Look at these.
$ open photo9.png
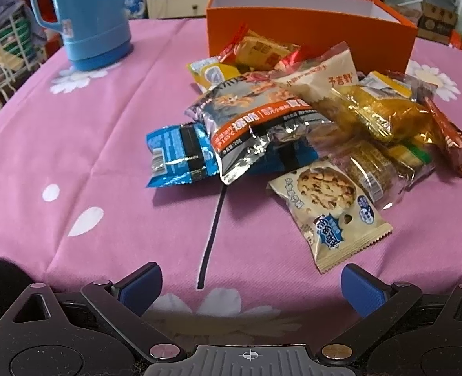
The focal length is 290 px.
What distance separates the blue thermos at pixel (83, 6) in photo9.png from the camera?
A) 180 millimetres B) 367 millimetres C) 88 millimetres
B
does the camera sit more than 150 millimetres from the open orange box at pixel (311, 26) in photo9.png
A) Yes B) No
A
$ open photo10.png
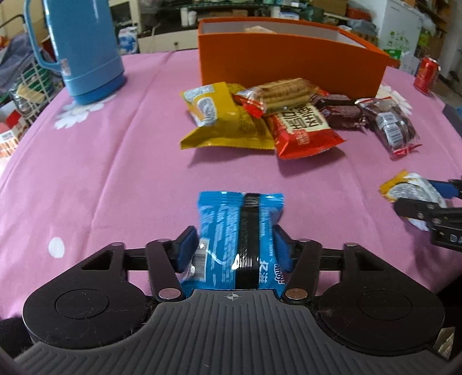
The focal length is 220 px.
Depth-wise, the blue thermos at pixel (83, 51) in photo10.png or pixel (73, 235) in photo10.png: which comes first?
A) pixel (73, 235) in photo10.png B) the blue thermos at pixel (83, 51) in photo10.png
A
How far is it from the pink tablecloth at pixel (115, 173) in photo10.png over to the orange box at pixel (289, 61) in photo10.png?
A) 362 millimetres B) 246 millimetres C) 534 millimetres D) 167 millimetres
B
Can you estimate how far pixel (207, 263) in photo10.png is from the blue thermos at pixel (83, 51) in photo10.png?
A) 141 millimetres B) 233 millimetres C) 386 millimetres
C
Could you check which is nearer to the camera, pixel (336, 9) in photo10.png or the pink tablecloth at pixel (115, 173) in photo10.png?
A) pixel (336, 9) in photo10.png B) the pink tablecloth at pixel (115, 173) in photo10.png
B
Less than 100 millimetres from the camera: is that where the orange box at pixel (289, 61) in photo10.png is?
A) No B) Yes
A
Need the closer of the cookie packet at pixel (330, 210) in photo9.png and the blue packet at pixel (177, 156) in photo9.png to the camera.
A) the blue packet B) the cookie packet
B
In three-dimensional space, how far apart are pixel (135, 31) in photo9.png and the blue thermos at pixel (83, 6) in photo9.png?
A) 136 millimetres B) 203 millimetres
B
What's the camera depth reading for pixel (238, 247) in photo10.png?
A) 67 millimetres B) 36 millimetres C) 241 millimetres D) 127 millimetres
D
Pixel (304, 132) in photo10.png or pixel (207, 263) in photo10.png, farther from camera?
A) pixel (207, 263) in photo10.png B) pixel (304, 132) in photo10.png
B
